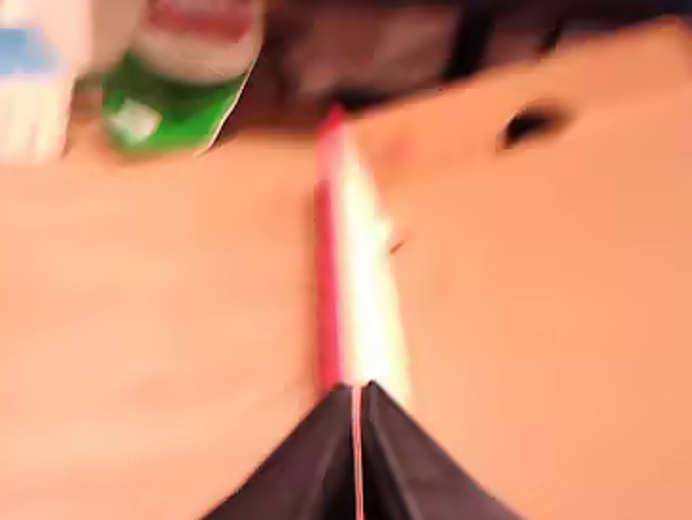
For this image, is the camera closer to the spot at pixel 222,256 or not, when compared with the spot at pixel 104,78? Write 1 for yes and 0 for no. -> 1
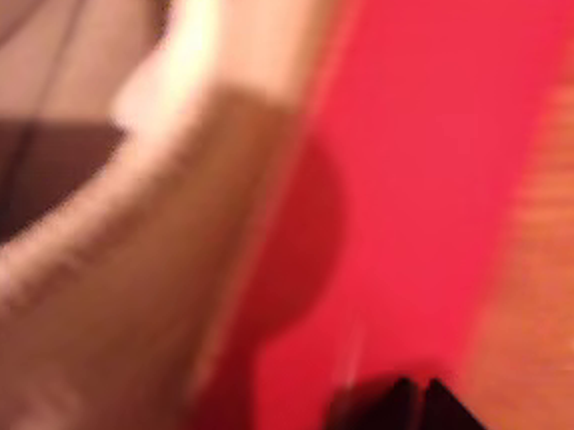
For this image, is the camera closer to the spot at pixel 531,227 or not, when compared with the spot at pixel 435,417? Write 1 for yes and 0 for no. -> 0
